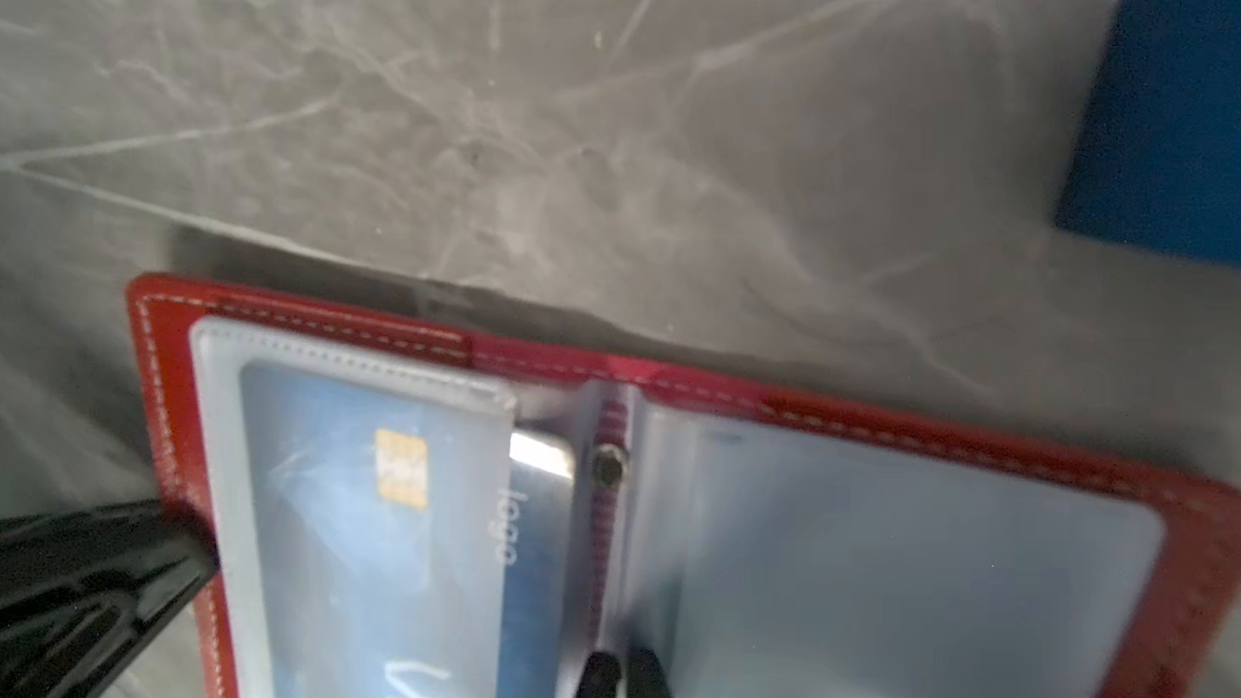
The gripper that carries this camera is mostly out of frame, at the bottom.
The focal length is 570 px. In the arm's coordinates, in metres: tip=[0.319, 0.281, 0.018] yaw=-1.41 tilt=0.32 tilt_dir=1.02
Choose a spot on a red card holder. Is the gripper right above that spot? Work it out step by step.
Red card holder: at (1211, 516)
Spot straight below the gripper: (605, 673)
Offset right in the picture ≈ 0.077 m
Offset up in the picture ≈ 0.037 m
Picture right, in the arm's axes = (cos(yaw), sin(yaw)) = (cos(-1.41), sin(-1.41)) = (0.160, -0.987)
Picture up, in the arm's axes = (-sin(yaw), cos(yaw)) = (0.987, 0.160)
Move = offset right × picture right + offset up × picture up = 0.077 × (0.160, -0.987) + 0.037 × (0.987, 0.160) = (0.049, -0.070) m
Goal = tip + move = (0.319, 0.281) + (0.049, -0.070) = (0.368, 0.211) m
Distance to move = √(0.049² + (-0.070)²) = 0.085 m
Lined up (within 0.02 m)? 0.085 ≥ 0.02, so no
